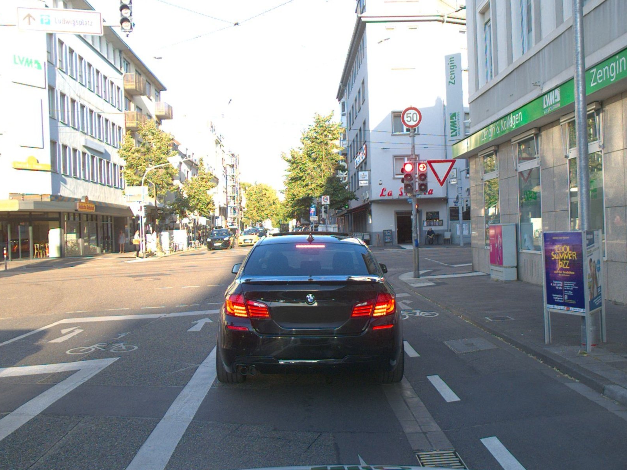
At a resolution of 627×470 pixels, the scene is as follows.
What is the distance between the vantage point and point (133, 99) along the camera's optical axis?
56480mm

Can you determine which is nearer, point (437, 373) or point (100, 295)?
point (437, 373)

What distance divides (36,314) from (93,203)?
33978 millimetres

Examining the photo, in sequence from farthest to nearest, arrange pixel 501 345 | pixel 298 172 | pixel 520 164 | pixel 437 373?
pixel 298 172 > pixel 520 164 > pixel 501 345 > pixel 437 373

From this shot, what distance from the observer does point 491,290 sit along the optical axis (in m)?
13.3

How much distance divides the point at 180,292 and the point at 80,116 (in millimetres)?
30485

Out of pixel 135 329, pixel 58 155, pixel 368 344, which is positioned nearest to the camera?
pixel 368 344

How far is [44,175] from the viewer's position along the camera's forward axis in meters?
36.3

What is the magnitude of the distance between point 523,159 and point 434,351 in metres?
11.3

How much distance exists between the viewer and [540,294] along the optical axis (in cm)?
1194

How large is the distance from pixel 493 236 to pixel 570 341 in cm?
885

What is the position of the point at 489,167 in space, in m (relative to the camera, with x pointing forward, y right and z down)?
(17.71, 4.96, -1.83)

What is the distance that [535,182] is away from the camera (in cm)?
1491

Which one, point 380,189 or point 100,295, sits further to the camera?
point 380,189

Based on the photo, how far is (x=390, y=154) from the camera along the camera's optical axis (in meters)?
46.8

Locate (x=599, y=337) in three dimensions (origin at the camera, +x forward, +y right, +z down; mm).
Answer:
(7310, 3334, 1145)

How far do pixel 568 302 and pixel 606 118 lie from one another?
15.9 feet

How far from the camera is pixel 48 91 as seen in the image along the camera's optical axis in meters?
36.7

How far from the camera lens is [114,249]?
4933 centimetres

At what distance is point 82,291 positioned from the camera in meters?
16.7

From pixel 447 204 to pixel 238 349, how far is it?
42827 mm

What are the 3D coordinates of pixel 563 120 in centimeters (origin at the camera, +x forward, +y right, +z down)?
(1209, 482, -212)
